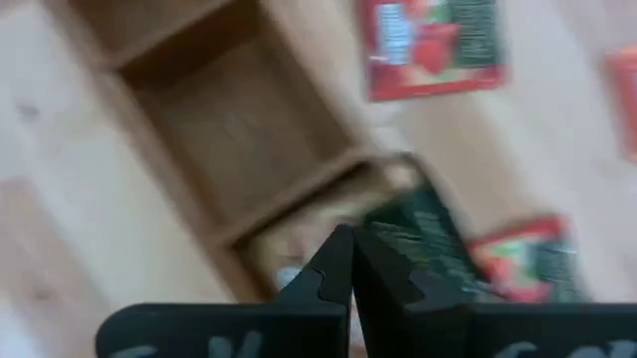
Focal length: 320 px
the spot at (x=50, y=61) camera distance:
16cm
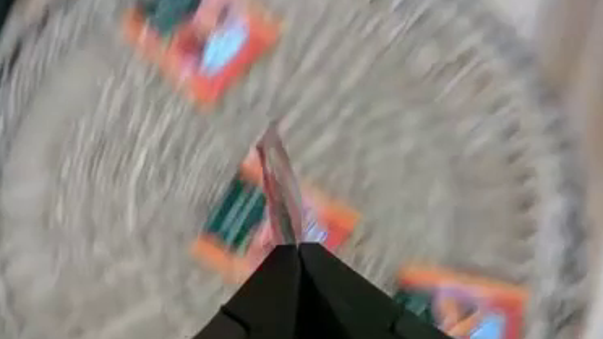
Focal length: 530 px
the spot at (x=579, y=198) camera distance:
33cm
